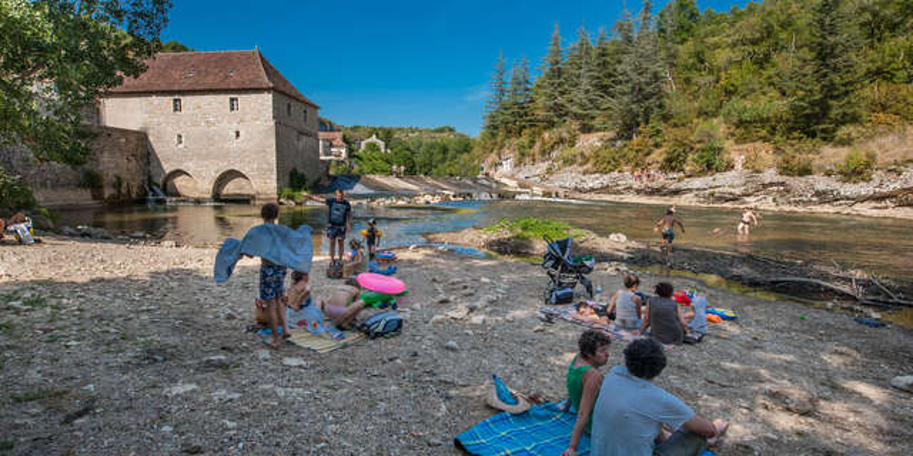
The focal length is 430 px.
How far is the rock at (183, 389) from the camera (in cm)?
393.8
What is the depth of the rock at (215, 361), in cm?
463.3
